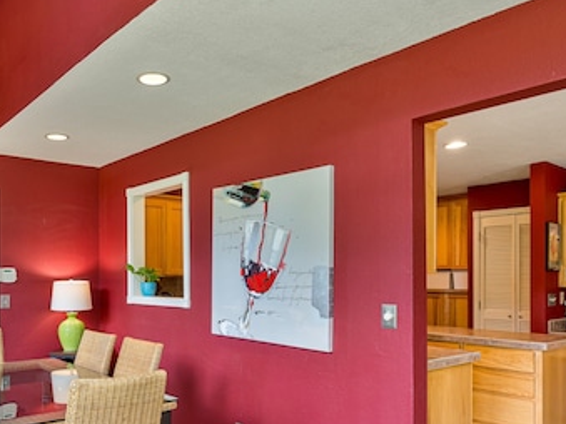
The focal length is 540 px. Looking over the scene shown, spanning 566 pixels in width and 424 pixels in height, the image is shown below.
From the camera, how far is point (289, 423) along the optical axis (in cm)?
305

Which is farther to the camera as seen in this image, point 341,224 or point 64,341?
point 64,341

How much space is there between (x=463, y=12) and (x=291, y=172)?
120 centimetres

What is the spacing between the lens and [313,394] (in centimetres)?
294

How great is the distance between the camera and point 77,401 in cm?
166

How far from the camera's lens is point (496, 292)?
621 centimetres

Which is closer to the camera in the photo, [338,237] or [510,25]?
[510,25]

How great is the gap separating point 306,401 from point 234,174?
1.51 m

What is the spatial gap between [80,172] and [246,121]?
215cm

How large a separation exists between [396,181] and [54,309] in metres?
3.15

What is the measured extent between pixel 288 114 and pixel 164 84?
740 millimetres

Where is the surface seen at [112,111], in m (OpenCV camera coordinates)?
(-1.07, -0.62, 3.35)

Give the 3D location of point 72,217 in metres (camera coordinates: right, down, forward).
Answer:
(-1.94, 0.05, 4.79)

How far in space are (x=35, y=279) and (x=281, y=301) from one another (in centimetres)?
254

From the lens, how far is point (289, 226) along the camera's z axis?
316cm

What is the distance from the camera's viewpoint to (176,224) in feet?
18.4

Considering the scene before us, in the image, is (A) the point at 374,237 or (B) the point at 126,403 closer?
(B) the point at 126,403

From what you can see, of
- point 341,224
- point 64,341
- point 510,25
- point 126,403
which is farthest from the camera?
point 64,341

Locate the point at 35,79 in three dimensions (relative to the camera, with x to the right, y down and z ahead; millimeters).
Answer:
(-1440, -768, 3087)

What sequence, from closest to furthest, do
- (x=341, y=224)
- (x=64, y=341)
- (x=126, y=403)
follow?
(x=126, y=403) → (x=341, y=224) → (x=64, y=341)

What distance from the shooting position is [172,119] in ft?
11.8

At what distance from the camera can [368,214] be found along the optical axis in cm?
278

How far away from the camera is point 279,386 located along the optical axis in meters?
3.14
